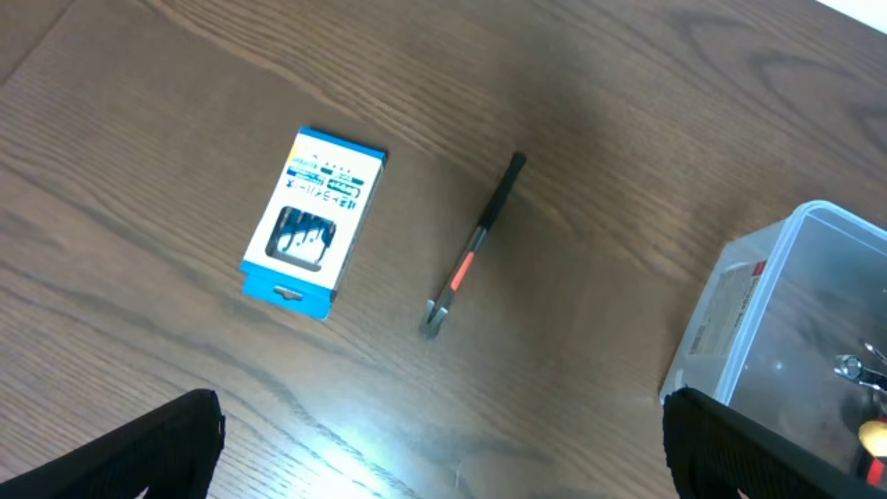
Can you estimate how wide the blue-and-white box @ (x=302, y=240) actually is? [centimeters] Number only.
7.7
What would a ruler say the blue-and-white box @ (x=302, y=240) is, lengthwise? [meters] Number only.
0.151
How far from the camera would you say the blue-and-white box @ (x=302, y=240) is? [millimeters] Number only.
371
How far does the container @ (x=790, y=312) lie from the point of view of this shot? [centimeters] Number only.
40.1
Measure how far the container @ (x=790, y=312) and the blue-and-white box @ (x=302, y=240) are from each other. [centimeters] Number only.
43.4
